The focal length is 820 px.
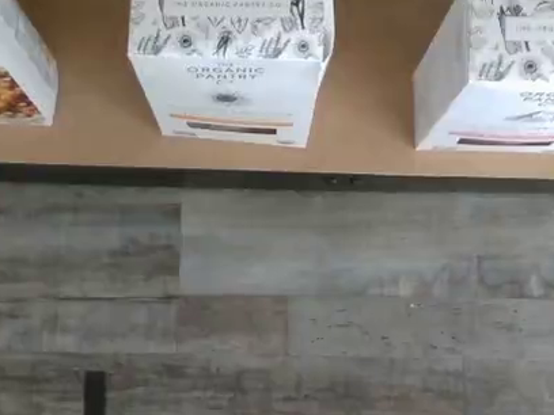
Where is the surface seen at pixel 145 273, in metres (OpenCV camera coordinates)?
(-0.117, 0.059, 0.723)

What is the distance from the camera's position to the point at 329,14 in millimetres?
498

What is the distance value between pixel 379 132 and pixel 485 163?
0.288 feet

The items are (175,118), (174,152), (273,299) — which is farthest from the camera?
(273,299)

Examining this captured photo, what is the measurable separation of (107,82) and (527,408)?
44.8cm

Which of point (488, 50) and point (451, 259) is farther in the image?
point (451, 259)

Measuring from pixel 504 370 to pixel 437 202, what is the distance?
0.509ft

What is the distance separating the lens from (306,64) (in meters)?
0.503

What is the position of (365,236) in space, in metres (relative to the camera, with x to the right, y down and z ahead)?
(0.079, 0.026, 0.732)

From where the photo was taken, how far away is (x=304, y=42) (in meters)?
0.495

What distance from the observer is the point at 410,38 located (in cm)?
69.4

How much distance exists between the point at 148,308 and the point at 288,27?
12.62 inches

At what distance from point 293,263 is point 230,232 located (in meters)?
0.064

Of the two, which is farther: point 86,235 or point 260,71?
point 86,235

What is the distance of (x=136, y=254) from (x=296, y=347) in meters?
0.165

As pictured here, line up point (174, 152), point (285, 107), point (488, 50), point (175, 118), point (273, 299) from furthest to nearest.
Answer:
point (273, 299), point (174, 152), point (175, 118), point (285, 107), point (488, 50)

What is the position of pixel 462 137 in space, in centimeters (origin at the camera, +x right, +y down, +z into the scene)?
(13.8, -5.2, 62.3)

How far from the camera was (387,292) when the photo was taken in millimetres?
722

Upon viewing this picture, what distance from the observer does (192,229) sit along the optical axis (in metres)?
0.732

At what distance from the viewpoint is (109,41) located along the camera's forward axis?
27.11 inches

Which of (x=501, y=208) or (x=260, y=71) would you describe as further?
(x=501, y=208)

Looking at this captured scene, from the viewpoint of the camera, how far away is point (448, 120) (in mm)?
580

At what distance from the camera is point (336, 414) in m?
0.701
